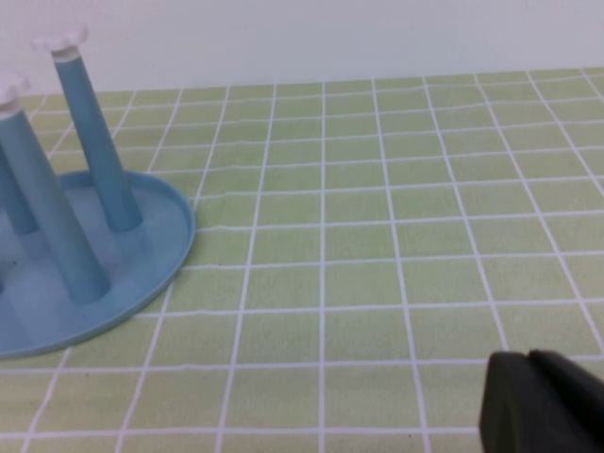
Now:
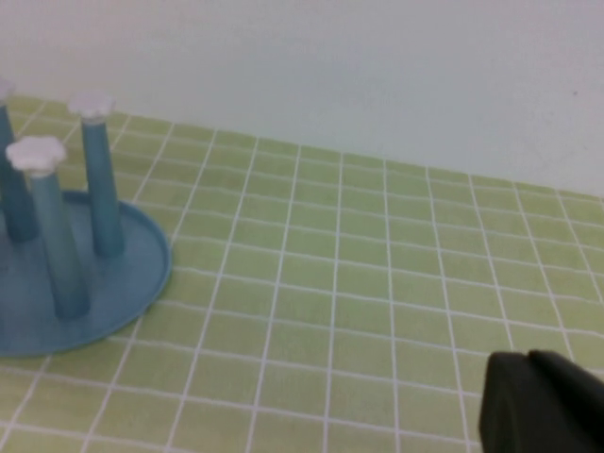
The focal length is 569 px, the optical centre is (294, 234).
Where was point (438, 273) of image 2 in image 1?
[516, 177]
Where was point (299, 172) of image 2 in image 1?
[328, 108]
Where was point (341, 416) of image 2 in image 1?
[430, 357]
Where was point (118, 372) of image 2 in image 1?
[150, 351]
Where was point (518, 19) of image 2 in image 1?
out of view
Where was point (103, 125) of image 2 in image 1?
[79, 61]
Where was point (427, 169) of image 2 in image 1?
[477, 75]
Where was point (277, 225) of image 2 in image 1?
[312, 164]
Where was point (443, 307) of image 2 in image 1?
[531, 212]
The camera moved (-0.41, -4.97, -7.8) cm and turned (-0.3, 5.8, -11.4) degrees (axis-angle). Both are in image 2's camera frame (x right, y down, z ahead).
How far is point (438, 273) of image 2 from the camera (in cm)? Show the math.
Same point in image 1: (516, 177)
Lens distortion: small
With the camera's turn undone = (516, 177) rotated by (0.3, -5.8, 11.4) degrees = (459, 214)
Disparity in y = 214 - 273 = -59 px
Pixels from centre = 214 - 234 = -20 px
Depth = (focal length · move down - pixels from centre · move ahead) / disparity = (569 · (-4.97) - (-20) · (-7.8)) / (-59) = (-2827.93 - 156) / (-59) = -2983.93 / (-59) = 50.6 cm
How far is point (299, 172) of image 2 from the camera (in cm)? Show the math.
Same point in image 1: (328, 108)
Lens distortion: small
With the camera's turn undone = (328, 108) rotated by (0.3, -5.8, 11.4) degrees = (295, 109)
Disparity in y = 109 - 172 = -63 px
Pixels from centre = 109 - 234 = -125 px
Depth = (focal length · move down - pixels from centre · move ahead) / disparity = (569 · (-4.97) - (-125) · (-7.8)) / (-63) = (-2827.93 - 975) / (-63) = -3802.93 / (-63) = 60.4 cm
